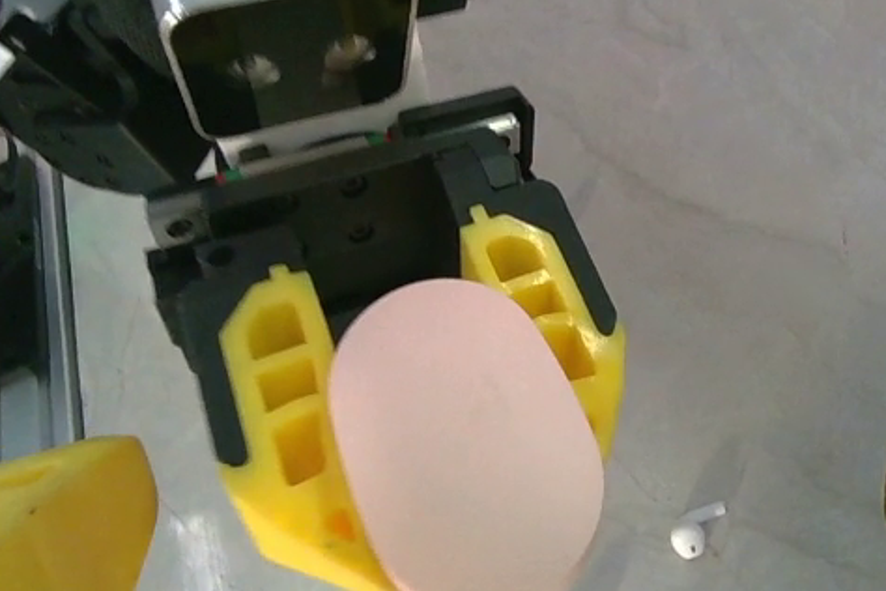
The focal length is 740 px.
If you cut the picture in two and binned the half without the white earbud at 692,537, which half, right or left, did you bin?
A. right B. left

B

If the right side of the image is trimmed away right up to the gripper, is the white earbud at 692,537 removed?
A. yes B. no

A

